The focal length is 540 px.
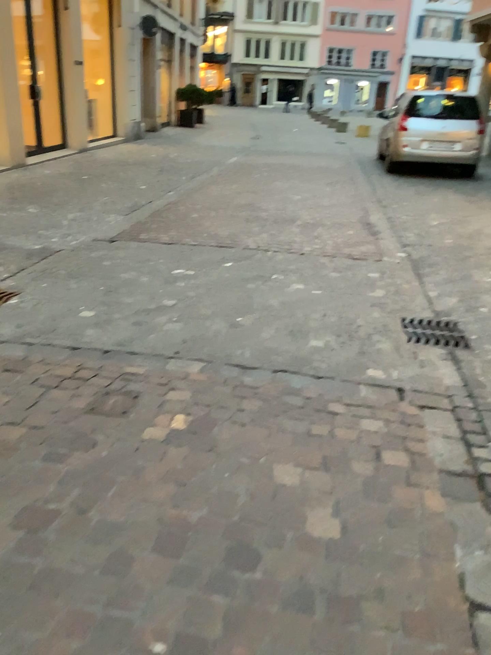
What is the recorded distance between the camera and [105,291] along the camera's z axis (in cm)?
383

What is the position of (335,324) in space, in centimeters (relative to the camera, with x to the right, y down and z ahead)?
(57, 3, 341)

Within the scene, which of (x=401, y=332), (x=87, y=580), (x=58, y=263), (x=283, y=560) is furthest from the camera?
(x=58, y=263)

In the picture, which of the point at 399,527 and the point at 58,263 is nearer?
the point at 399,527

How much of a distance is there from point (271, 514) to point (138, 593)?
20.0 inches

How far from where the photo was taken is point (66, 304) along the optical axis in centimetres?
358

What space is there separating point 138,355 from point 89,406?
540 mm

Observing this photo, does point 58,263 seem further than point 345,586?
Yes

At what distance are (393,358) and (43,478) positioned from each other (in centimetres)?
193

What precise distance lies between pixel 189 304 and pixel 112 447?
164 centimetres

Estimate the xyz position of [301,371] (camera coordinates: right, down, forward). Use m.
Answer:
(0.30, 0.26, 2.79)

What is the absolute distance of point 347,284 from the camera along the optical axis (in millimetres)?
4172

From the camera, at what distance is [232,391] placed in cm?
256

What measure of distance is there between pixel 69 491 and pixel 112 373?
2.86ft

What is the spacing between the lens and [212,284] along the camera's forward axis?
4.03 metres

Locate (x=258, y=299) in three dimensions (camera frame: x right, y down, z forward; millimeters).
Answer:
(96, -146, 3760)

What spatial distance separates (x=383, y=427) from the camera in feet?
7.75

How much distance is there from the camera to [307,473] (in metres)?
2.03

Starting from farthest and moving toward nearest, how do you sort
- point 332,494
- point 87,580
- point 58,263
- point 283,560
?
point 58,263, point 332,494, point 283,560, point 87,580

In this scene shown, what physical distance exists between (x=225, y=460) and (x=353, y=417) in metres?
0.67

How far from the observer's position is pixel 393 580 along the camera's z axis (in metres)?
1.60

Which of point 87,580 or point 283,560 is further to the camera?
point 283,560

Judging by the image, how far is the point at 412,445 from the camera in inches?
88.4
